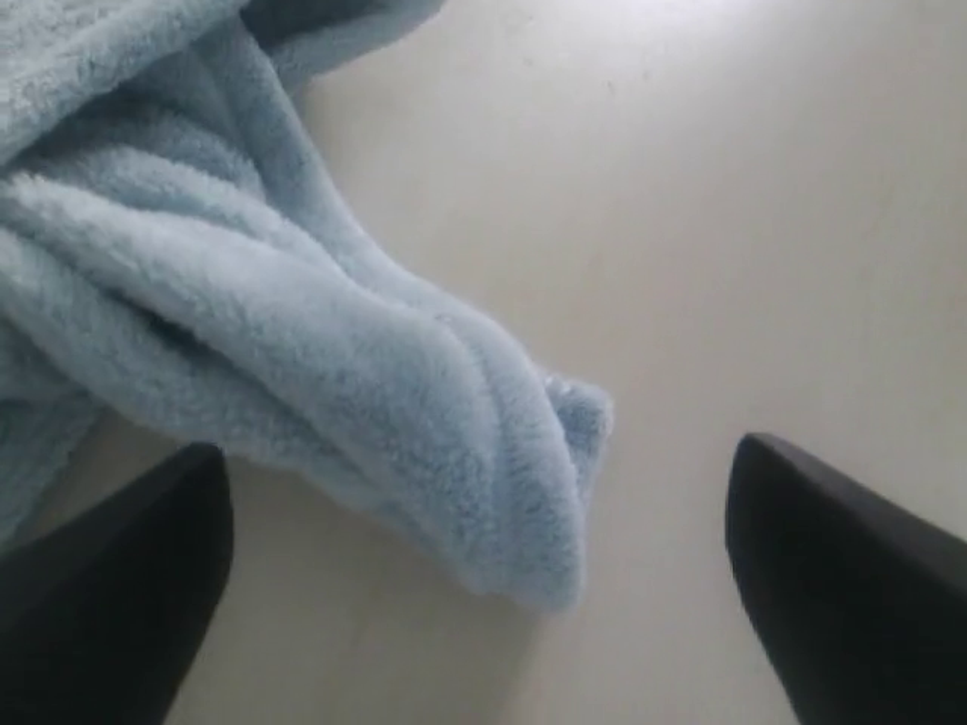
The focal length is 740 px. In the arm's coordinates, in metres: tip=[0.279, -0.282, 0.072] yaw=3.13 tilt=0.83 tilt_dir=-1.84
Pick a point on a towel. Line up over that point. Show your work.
Towel: at (197, 287)
Going straight down, the gripper lands at: (398, 581)
Error right in the picture ≈ -0.054 m
Error up in the picture ≈ 0.048 m
Picture right, in the arm's axes = (cos(yaw), sin(yaw)) = (cos(3.13), sin(3.13)) = (-1.000, 0.012)
Picture up, in the arm's axes = (-sin(yaw), cos(yaw)) = (-0.012, -1.000)
Move = error right × picture right + error up × picture up = -0.054 × (-1.000, 0.012) + 0.048 × (-0.012, -1.000) = (0.053, -0.049) m
Target = tip + move = (0.279, -0.282) + (0.053, -0.049) = (0.332, -0.331) m
Length of the move = √(0.053² + (-0.049)²) = 0.072 m
Lined up before the move (within 0.02 m)? 0.072 ≥ 0.02, so no
